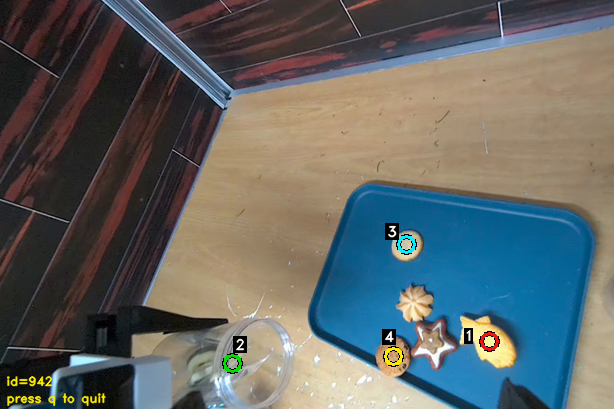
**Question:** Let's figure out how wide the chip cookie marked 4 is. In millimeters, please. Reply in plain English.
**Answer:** Looks like 41 millimetres.

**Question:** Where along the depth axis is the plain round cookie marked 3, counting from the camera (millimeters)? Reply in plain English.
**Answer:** Maybe 406 millimetres.

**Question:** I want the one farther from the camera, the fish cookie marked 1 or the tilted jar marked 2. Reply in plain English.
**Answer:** I think the fish cookie.

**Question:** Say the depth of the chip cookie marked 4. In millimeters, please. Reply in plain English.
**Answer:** It's 357 millimetres away.

